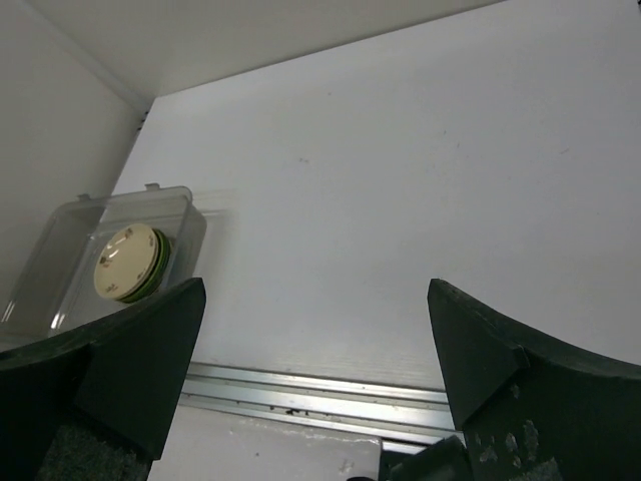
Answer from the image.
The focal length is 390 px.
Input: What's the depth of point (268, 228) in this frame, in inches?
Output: It's about 27.9 inches away.
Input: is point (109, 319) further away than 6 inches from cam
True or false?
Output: false
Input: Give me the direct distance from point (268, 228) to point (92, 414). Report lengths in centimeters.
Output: 63.2 centimeters
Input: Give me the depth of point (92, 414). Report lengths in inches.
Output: It's roughly 3.2 inches from the lens.
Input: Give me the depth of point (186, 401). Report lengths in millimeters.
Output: The camera is 621 millimeters from point (186, 401).
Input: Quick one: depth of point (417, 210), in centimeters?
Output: 60.1 centimeters, roughly.
